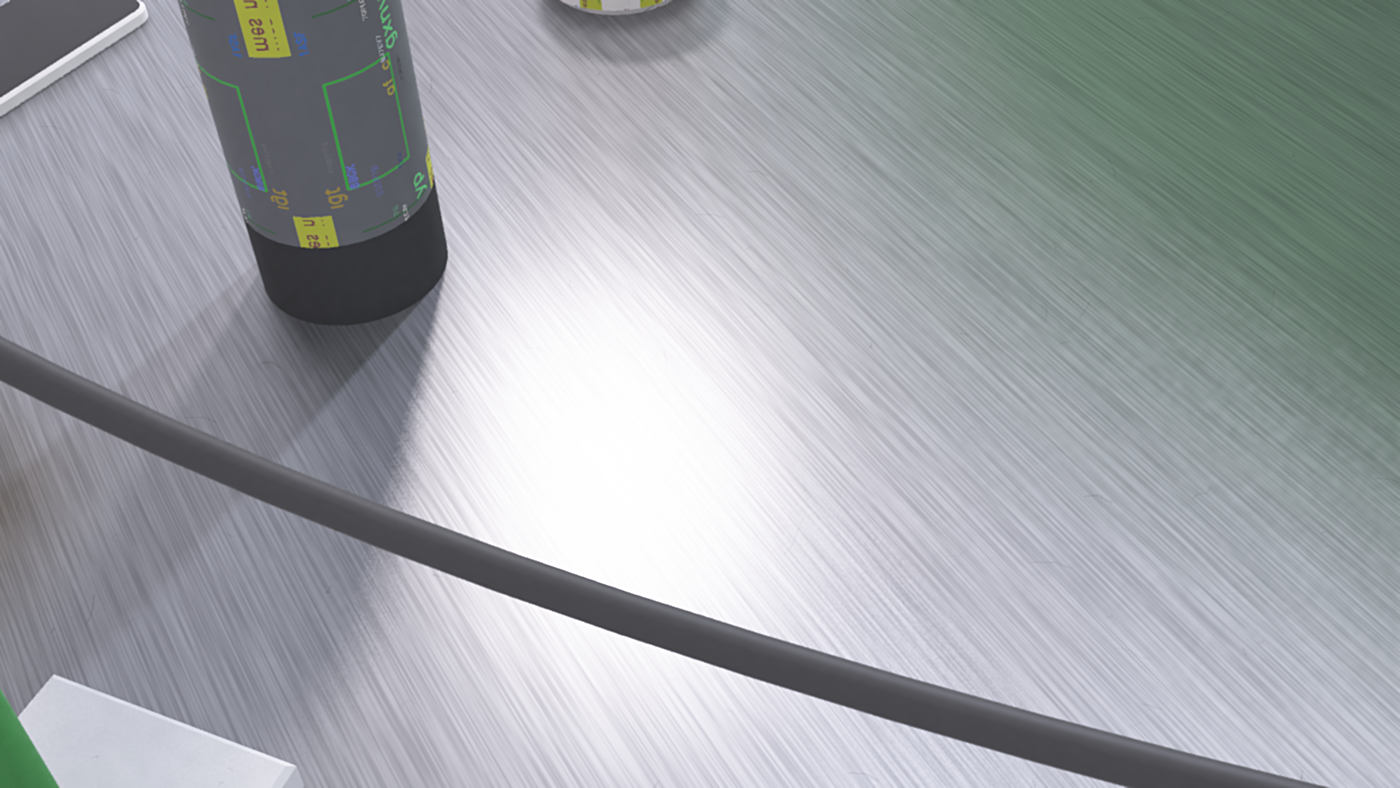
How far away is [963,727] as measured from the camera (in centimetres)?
22.0

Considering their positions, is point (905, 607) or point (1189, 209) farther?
point (1189, 209)

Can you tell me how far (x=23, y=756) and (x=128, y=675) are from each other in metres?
0.110

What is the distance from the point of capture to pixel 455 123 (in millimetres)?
722

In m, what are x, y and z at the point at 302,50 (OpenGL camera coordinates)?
(-0.135, 0.117, -0.539)

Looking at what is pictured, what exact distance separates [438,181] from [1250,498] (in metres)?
0.360

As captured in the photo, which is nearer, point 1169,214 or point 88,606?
point 88,606

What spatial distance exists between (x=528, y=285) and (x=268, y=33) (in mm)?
153

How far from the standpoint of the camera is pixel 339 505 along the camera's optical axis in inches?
9.78

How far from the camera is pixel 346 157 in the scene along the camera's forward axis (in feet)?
1.882

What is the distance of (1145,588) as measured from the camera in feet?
1.713

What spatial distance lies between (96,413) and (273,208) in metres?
0.346

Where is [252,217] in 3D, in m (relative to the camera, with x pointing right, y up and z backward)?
(-0.170, 0.067, -0.602)

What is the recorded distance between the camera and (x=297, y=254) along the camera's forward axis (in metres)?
0.603

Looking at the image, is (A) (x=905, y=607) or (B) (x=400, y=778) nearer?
(B) (x=400, y=778)

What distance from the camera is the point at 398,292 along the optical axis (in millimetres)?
625

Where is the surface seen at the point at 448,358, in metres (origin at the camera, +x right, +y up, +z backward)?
(-0.097, 0.014, -0.612)

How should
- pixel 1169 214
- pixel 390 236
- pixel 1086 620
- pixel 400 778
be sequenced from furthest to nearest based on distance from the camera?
1. pixel 1169 214
2. pixel 390 236
3. pixel 1086 620
4. pixel 400 778

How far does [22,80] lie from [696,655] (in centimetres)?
62.9

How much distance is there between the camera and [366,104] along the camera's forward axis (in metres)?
0.565

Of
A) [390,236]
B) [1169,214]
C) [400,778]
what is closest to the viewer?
[400,778]

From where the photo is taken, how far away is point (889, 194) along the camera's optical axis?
2.212 ft
